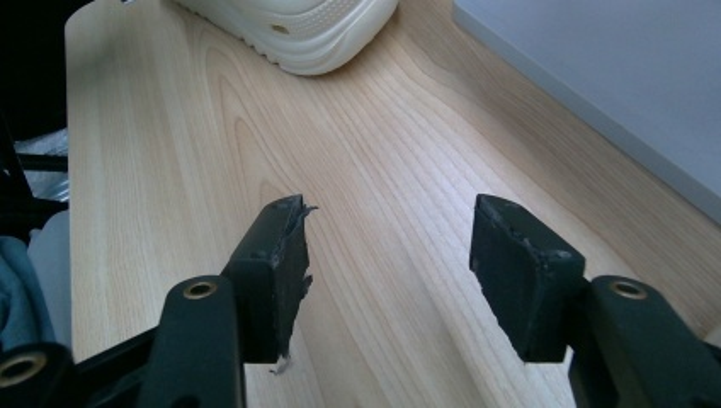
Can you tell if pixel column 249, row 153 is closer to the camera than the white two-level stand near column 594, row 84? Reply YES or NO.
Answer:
NO.
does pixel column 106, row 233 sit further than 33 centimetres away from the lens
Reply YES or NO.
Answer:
NO.
